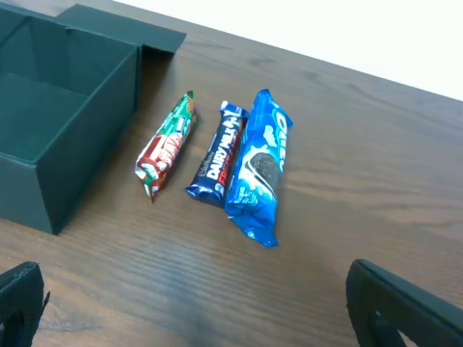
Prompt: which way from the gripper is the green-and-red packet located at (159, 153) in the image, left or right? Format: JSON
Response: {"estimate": "left"}

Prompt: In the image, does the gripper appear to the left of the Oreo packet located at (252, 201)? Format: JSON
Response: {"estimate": true}

